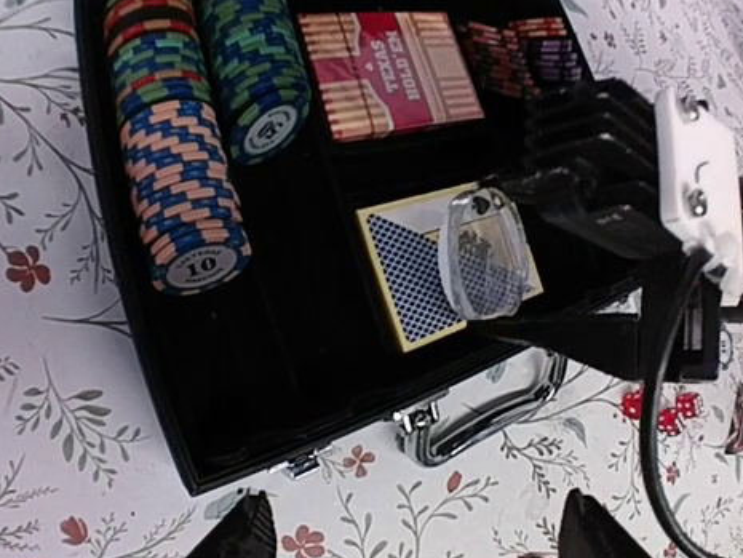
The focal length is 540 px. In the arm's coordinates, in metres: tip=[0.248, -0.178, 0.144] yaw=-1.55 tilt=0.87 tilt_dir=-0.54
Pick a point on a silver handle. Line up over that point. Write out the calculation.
Silver handle: at (427, 443)
Where the gripper would land: (262, 457)
Error right in the picture ≈ 0.084 m
Error up in the picture ≈ 0.001 m
Picture right, in the arm's axes = (cos(yaw), sin(yaw)) = (cos(-1.55), sin(-1.55)) = (0.021, -1.000)
Picture up, in the arm's axes = (-sin(yaw), cos(yaw)) = (1.000, 0.021)
Move = error right * picture right + error up * picture up = 0.084 * (0.021, -1.000) + 0.001 * (1.000, 0.021) = (0.003, -0.084) m
Target = tip + move = (0.248, -0.178) + (0.003, -0.084) = (0.251, -0.262) m
Length of the move = sqrt(0.003^2 + (-0.084)^2) = 0.084 m
Lined up already (within 0.02 m)? 0.084 >= 0.02, so no
